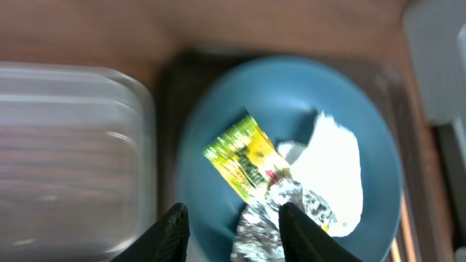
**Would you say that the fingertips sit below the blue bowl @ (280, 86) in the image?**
Yes.

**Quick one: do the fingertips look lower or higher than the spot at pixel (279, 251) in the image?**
Higher.

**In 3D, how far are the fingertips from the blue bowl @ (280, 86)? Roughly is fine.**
170 mm.

